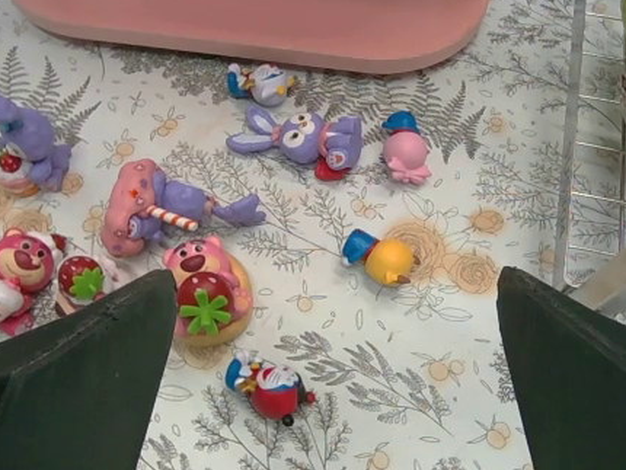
Say how far the point at column 304, row 233 is from the point at column 612, row 182.
1) 14 centimeters 2) 22 centimeters
2
From where this photo was taken, how far away is the point at column 304, row 233?
1) 11 centimeters 2) 38 centimeters 3) 20 centimeters
2
What depth would a depth sensor at the camera report for the point at column 251, row 2?
1) 10 centimeters 2) 43 centimeters 3) 21 centimeters 4) 89 centimeters
2
What distance is the point at column 460, row 19 from the camera at?
1) 42 centimeters 2) 10 centimeters 3) 20 centimeters 4) 5 centimeters
1
i need the depth for the point at column 398, row 405
1) 33 centimeters 2) 58 centimeters 3) 19 centimeters 4) 11 centimeters
1
What distance separates the point at column 612, row 182 from the camera?
1) 21 centimeters 2) 39 centimeters
2
please estimate depth for the point at column 217, row 188
1) 23 centimeters 2) 39 centimeters
2
What's the range from the camera to the point at column 337, row 303?
1) 35 centimeters 2) 22 centimeters
1
